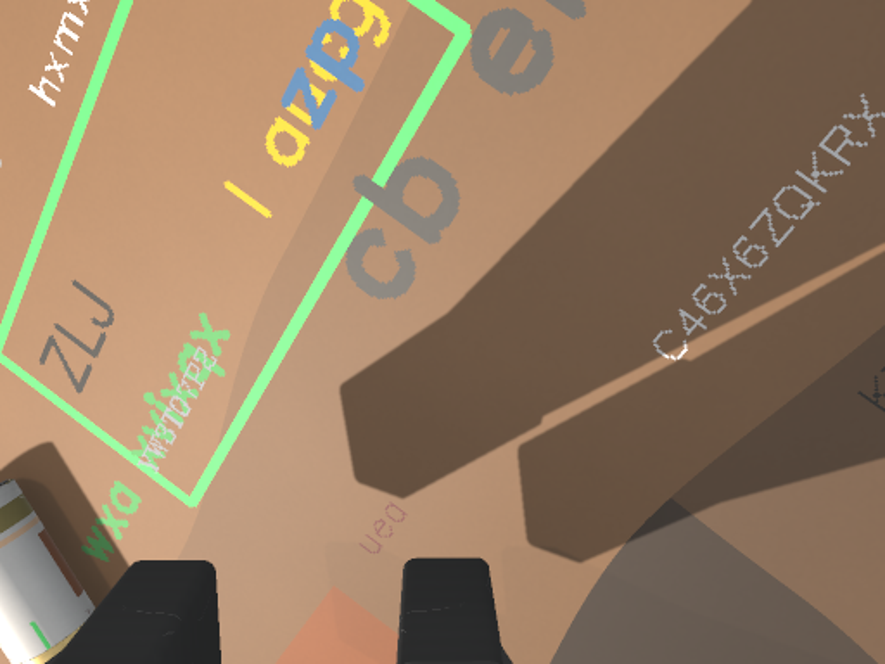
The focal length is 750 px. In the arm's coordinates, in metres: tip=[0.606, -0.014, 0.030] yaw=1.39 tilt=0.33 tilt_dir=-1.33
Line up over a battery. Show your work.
Battery: at (35, 585)
Going straight down, the gripper lands at: (372, 531)
Gap right in the image ~ -0.055 m
Gap up in the image ~ -0.014 m
Image right, in the arm's axes = (cos(yaw), sin(yaw)) = (cos(1.39), sin(1.39)) = (0.180, 0.984)
Image up, in the arm's axes = (-sin(yaw), cos(yaw)) = (-0.984, 0.180)
Move = gap right * image right + gap up * image up = -0.055 * (0.180, 0.984) + (-0.014) * (-0.984, 0.180) = (0.004, -0.057) m
Goal = tip + move = (0.606, -0.014) + (0.004, -0.057) = (0.610, -0.071) m
Length of the move = sqrt(0.004**2 + (-0.057)**2) = 0.057 m
Lined up already (within 0.02 m)? 0.057 >= 0.02, so no
